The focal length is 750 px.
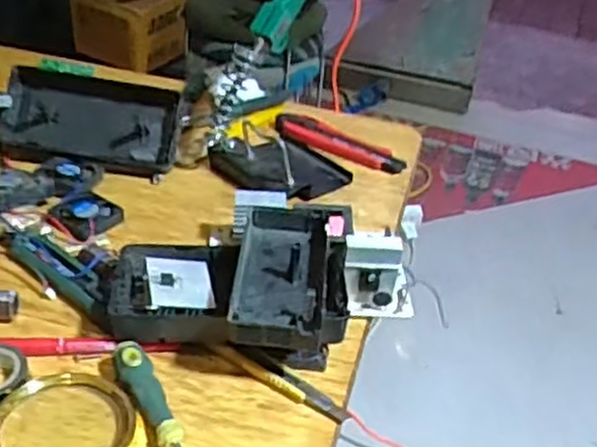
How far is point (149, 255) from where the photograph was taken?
567 millimetres

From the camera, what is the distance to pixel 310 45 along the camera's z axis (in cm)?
145.5

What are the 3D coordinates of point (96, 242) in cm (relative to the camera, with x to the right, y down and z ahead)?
(-16.8, 1.6, 62.5)

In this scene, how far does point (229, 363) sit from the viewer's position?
1.790ft

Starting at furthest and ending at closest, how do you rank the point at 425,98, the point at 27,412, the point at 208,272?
the point at 425,98 > the point at 208,272 > the point at 27,412

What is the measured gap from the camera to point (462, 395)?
4.082ft

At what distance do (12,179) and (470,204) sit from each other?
120.2 centimetres

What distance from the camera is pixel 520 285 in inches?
56.74

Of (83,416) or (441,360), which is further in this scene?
(441,360)

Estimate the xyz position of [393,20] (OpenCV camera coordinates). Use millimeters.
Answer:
(249, -536, 1995)

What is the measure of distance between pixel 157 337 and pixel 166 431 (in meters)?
0.075

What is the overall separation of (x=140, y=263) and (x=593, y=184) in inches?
54.60

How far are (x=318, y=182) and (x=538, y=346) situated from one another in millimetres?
750

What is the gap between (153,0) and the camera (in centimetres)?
154.8

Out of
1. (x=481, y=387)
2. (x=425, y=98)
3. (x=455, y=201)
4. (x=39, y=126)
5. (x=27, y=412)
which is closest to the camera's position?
(x=27, y=412)

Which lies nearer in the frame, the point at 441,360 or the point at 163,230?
the point at 163,230

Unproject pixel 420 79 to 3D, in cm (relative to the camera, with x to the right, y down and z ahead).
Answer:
(31.8, -37.8, 198.0)

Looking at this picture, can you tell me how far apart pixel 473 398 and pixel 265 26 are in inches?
30.67

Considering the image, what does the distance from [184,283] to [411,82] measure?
155.5 cm

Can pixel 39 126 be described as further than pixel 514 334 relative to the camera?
No

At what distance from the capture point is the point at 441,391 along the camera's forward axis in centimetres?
126.8

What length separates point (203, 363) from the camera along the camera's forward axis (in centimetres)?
54.5

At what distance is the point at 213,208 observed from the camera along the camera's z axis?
700mm
